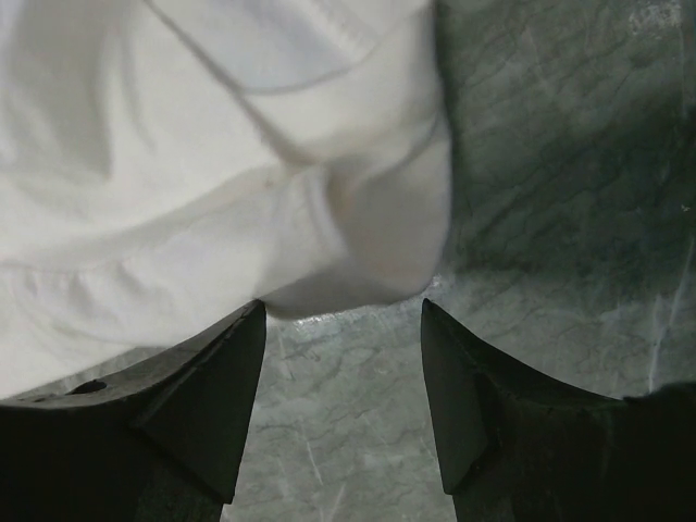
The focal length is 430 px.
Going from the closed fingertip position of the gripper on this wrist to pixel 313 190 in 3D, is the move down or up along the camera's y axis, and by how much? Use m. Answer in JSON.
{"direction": "up", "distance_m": 0.044}

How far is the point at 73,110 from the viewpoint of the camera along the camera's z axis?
0.19 metres

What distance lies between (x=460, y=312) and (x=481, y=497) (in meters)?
0.10

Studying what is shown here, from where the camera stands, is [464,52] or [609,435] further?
[464,52]

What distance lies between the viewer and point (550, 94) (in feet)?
0.44

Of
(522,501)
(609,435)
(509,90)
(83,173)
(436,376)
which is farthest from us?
(83,173)

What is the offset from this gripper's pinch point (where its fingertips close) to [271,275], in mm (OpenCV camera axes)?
(-31, -11, 35)

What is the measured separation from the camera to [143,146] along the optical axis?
0.617 feet

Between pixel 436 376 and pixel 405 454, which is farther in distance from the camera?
pixel 405 454

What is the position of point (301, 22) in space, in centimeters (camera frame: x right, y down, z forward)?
(-1.9, -8.3, 14.8)

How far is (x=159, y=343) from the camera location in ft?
0.74

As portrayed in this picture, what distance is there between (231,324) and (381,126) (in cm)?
8.5

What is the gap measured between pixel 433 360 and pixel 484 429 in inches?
1.91

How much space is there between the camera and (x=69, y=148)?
7.91 inches

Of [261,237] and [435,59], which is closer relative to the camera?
[435,59]

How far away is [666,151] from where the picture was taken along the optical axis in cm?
12.8

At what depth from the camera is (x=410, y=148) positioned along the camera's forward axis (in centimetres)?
15.0

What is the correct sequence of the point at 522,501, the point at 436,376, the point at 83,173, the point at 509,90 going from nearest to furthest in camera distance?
the point at 522,501 → the point at 436,376 → the point at 509,90 → the point at 83,173

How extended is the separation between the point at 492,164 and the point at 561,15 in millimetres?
47

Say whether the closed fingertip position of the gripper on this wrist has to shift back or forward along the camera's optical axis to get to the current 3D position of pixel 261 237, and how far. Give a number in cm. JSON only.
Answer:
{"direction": "forward", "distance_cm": 3.0}

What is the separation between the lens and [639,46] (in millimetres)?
121

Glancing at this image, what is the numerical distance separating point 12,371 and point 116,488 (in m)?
0.30

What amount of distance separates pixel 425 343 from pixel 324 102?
92 millimetres

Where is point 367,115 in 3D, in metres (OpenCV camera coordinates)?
(0.004, -0.051, 0.152)

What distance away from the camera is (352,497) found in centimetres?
23.4

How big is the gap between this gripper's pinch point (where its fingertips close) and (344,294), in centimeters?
3.1

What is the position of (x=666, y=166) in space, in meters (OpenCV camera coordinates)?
(0.095, -0.028, 0.130)
